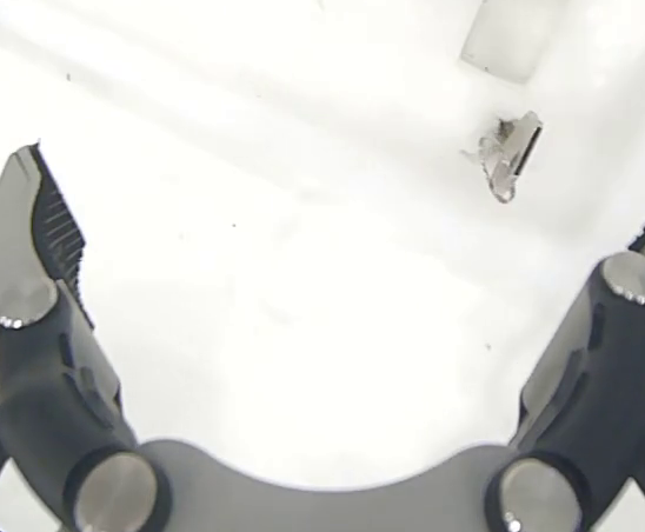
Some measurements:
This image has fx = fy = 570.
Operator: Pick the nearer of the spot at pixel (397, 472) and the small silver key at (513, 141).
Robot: the small silver key at (513, 141)
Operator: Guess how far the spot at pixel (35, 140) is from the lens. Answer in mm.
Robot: approx. 282mm
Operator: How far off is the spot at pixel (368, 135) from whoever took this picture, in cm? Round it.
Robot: approx. 19cm
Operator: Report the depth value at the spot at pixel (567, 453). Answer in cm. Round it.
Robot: approx. 7cm
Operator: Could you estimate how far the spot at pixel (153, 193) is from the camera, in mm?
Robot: approx. 272mm
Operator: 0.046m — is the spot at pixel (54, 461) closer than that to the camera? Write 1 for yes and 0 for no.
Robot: 0
